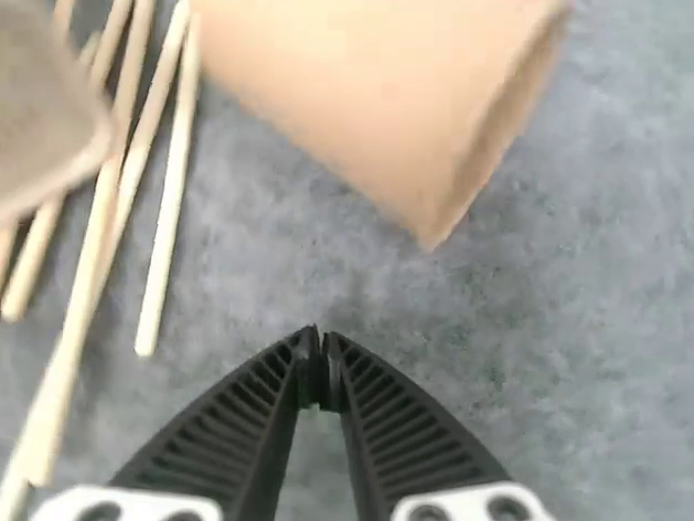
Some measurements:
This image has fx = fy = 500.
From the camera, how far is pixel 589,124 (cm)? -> Its depth is about 19 cm.
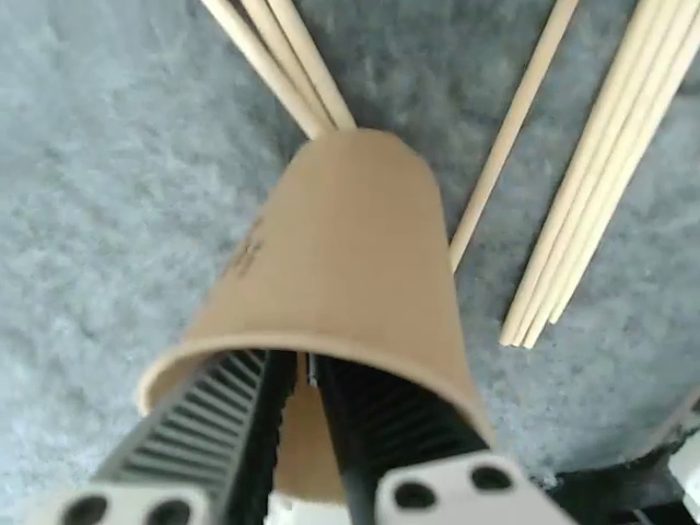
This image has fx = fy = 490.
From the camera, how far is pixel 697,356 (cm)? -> Its depth is about 21 cm.
